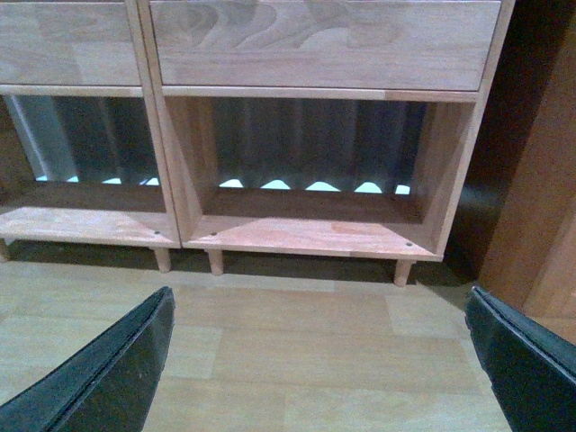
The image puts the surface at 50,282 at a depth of 85 cm.
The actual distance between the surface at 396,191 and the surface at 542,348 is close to 99 cm.
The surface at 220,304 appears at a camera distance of 81 cm.
